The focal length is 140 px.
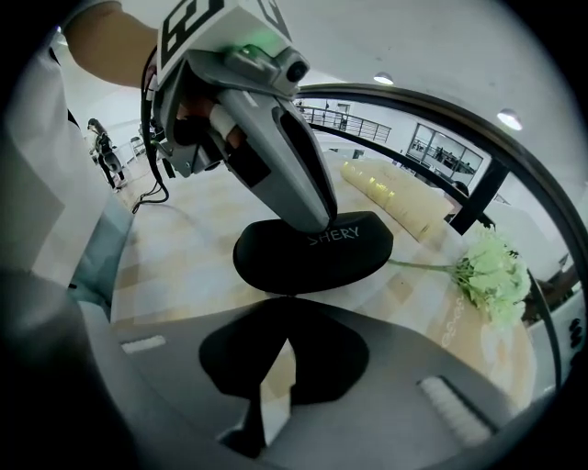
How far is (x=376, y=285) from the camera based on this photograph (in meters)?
0.13

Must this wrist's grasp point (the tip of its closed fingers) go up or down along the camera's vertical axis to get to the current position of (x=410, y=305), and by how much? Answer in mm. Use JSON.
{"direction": "down", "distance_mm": 28}

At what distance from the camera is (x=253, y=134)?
0.212 feet

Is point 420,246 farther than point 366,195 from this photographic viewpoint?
No

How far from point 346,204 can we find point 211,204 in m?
0.23

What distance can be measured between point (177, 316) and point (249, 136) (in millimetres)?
156

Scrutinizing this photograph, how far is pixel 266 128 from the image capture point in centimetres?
6.9

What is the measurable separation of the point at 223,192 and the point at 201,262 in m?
0.14

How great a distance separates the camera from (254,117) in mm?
63

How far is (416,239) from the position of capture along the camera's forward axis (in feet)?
0.57

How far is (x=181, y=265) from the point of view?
0.13 meters

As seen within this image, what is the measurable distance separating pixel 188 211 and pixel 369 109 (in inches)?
260.65

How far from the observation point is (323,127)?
64.6 centimetres

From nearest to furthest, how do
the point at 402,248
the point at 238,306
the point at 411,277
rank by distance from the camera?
1. the point at 238,306
2. the point at 411,277
3. the point at 402,248

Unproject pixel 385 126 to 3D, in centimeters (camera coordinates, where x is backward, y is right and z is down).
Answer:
(-395.9, 355.8, -396.4)

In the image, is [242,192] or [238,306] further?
[242,192]

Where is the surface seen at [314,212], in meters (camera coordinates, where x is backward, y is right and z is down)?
(-0.088, 0.014, -0.011)

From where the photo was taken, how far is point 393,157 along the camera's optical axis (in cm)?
41.4

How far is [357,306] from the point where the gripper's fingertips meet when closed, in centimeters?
7.2

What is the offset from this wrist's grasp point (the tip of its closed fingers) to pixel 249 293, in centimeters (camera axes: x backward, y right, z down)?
(-1.2, -3.2, 0.6)

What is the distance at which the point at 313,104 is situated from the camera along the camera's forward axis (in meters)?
3.85

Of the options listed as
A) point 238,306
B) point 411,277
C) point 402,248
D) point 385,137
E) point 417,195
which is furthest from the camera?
point 385,137

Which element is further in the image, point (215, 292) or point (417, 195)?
point (417, 195)

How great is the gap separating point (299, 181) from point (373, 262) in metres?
0.08

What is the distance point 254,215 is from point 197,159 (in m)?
0.10

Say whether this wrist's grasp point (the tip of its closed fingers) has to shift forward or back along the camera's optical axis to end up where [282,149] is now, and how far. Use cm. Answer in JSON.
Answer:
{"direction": "back", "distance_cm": 3.2}

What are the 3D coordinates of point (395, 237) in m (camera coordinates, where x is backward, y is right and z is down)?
(-0.181, 0.156, 0.011)
